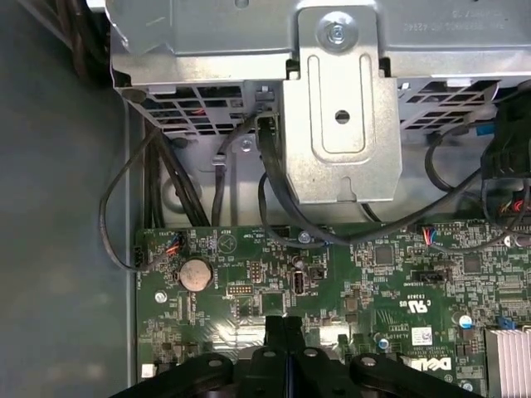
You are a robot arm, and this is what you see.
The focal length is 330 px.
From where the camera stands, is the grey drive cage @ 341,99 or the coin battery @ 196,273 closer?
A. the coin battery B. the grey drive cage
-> B
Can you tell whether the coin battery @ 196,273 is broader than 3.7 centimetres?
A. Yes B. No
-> B
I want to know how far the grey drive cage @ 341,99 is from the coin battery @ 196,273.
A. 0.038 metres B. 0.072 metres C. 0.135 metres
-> C
